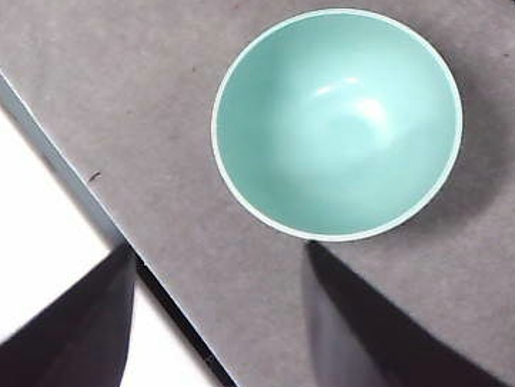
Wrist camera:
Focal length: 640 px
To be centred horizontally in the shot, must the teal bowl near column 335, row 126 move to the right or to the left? left
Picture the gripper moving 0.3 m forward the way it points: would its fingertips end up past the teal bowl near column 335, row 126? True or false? true
